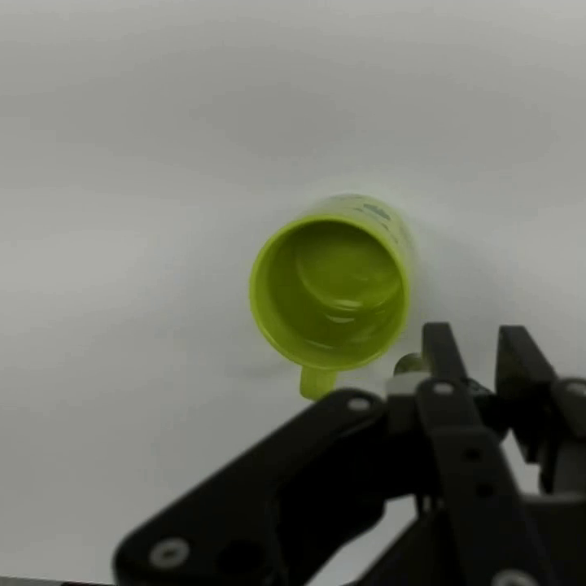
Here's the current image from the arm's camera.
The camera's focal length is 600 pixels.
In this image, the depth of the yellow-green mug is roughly 0.400 metres.
